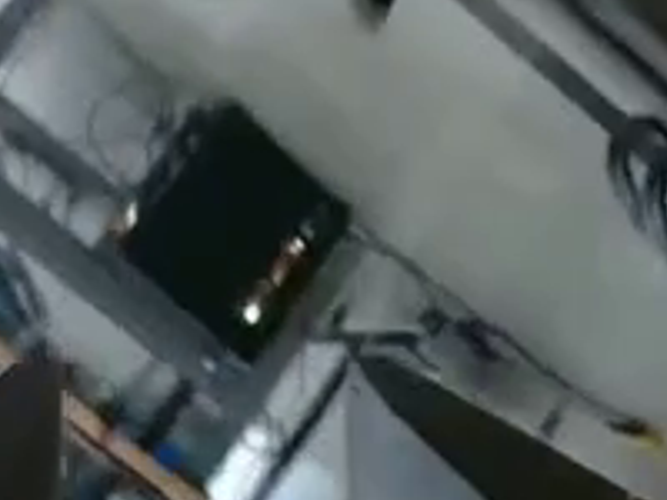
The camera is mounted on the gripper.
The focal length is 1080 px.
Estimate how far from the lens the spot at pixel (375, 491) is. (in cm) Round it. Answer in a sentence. Along the camera's viewing axis, the spot at pixel (375, 491) is 10 centimetres out.
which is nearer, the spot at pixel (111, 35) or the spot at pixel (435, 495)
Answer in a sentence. Checking the spot at pixel (111, 35) against the spot at pixel (435, 495), the one with less depth is the spot at pixel (435, 495).
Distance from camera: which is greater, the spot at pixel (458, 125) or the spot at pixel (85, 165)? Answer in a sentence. Between the spot at pixel (458, 125) and the spot at pixel (85, 165), the greater distance from the camera belongs to the spot at pixel (85, 165).
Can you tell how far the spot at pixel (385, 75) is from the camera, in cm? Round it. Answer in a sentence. Along the camera's viewing axis, the spot at pixel (385, 75) is 218 centimetres out.
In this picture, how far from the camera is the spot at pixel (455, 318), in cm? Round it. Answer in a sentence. The picture puts the spot at pixel (455, 318) at a depth of 318 centimetres.
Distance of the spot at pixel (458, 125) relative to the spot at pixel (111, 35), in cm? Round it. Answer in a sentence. The spot at pixel (458, 125) lies at a distance from the spot at pixel (111, 35) of about 104 centimetres.
